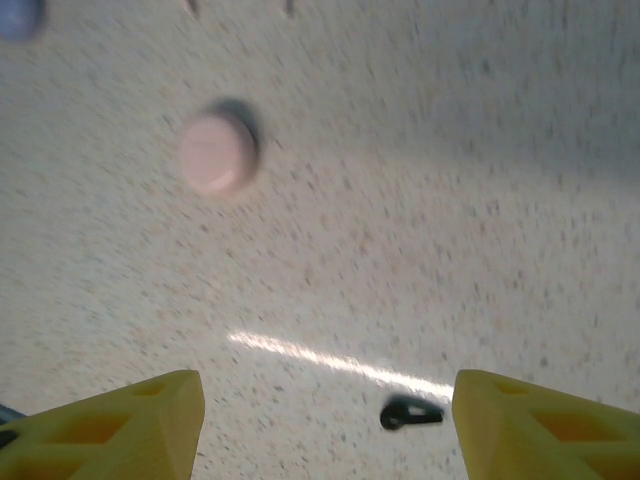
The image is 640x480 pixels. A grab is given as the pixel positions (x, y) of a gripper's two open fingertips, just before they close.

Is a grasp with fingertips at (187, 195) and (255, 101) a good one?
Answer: Yes

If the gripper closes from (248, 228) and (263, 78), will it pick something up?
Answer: No

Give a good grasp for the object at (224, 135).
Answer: [[217, 212], [233, 96]]

